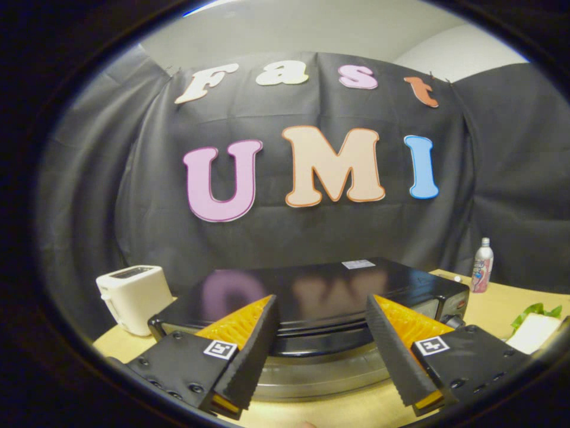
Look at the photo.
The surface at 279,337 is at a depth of 5 in.
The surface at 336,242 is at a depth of 26 in.
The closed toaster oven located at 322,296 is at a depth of 8 in.
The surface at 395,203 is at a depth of 26 in.
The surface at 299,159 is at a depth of 26 in.
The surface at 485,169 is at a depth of 22 in.
